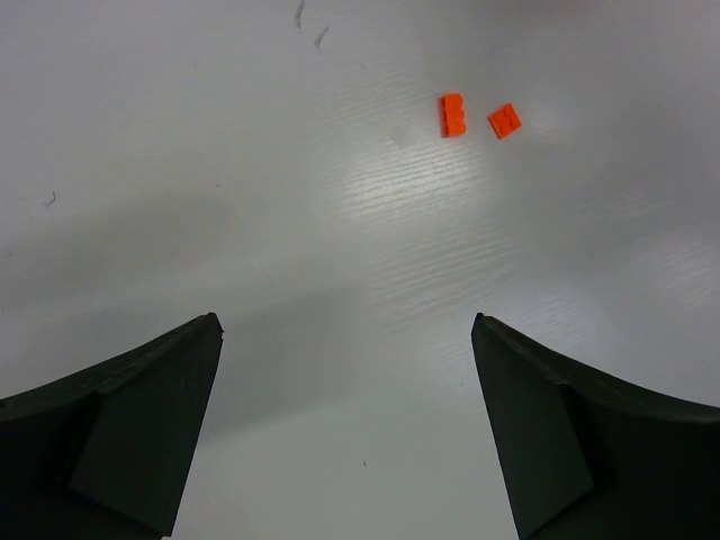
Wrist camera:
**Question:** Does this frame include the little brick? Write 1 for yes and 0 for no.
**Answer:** 1

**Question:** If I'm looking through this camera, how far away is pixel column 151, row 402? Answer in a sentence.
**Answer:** I'd say 10.1 centimetres.

